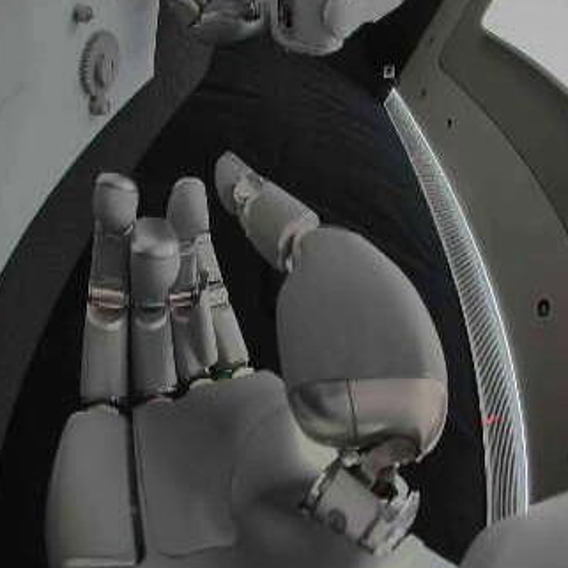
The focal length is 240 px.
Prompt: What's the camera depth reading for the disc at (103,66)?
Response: 16.7 centimetres

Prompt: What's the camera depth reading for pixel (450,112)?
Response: 206.4 centimetres

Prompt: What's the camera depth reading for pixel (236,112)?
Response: 175.8 centimetres

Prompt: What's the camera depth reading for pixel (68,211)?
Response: 21.2 centimetres

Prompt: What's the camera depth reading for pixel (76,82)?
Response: 14.1 centimetres

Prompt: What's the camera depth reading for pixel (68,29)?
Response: 9.7 centimetres

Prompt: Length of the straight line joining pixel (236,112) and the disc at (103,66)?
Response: 187.5 centimetres

